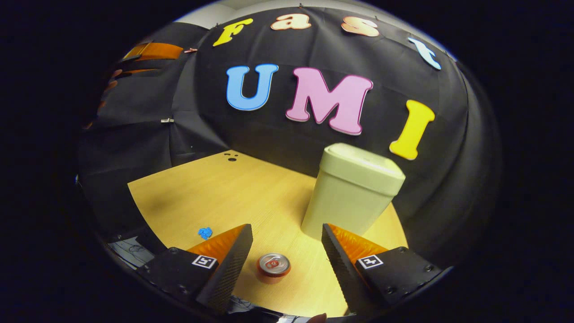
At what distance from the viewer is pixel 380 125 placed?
49.7cm

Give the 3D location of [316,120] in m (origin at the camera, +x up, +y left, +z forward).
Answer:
(0.232, -0.129, 0.609)

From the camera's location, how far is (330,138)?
0.626 m

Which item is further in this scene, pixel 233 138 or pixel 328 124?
pixel 233 138

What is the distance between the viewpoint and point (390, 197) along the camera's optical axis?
23.4 centimetres

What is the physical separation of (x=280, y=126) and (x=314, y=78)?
1.044 ft

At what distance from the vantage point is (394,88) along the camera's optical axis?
0.389 meters

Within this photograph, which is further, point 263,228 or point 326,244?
point 263,228

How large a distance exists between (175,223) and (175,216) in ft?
0.109

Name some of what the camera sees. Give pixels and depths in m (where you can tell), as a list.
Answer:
- wooden table [215, 188]: 0.503 m
- bin [350, 193]: 0.281 m
- upright pop can [274, 265]

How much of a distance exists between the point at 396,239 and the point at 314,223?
368 millimetres

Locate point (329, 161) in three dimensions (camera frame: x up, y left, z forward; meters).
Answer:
(0.012, -0.090, 0.297)

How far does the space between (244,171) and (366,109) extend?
25.49 inches

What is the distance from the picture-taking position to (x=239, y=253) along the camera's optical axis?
9.3cm

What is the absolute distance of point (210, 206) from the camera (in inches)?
16.01

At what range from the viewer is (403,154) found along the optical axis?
1.650 feet

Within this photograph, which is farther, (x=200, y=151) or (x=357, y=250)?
(x=200, y=151)

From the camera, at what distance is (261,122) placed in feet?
2.359
